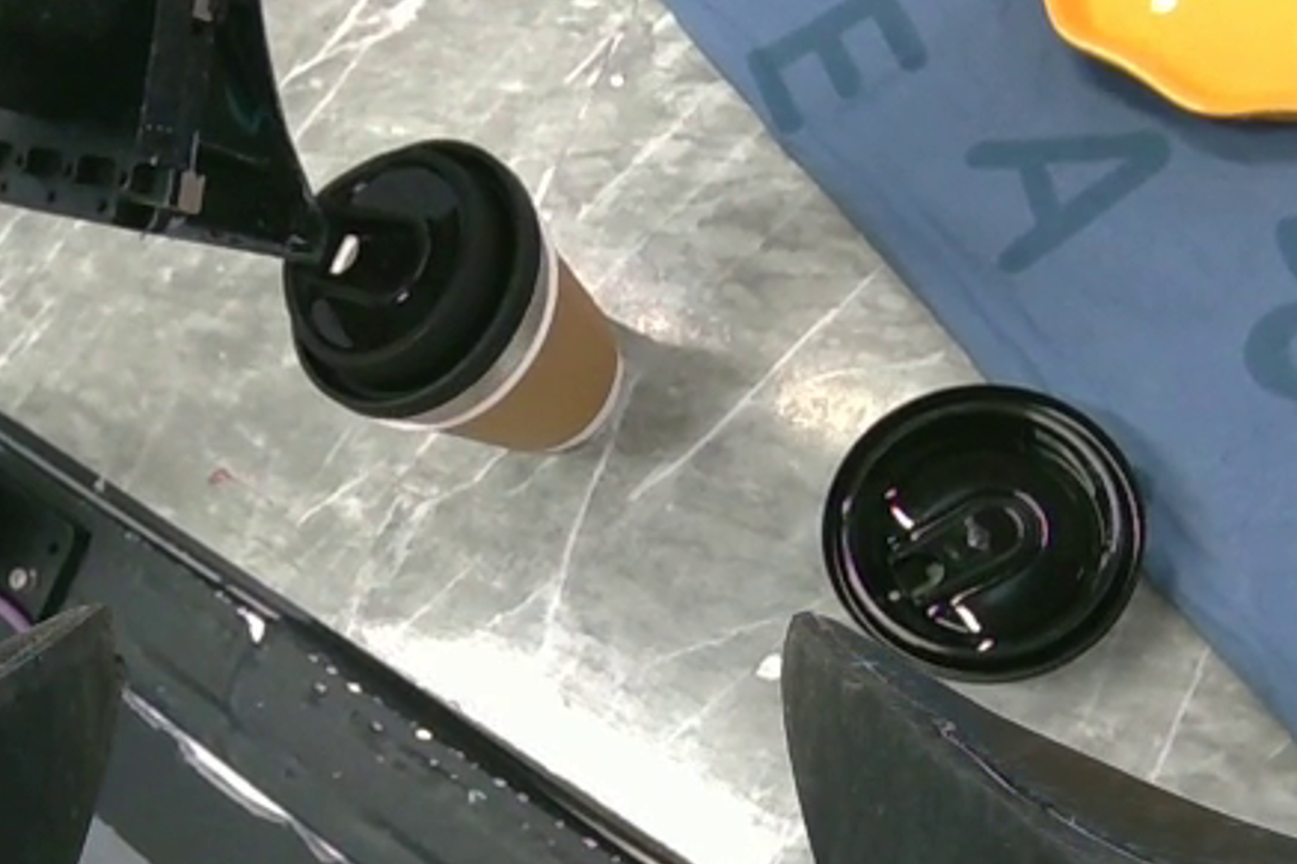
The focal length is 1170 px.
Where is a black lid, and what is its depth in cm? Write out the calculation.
Location: (986, 506)
Edges: (847, 461), (1126, 600)
Size in pixels = √((1126 − 847)² + (600 − 461)²) = 312 px
Real size ≈ 8.8 cm
Depth = focal length × real size ÷ size in pixels = 1170 × 8.8 ÷ 312 = 33.0 cm
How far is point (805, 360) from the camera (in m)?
0.42
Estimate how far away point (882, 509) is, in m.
0.36
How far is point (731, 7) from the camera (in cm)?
45.2
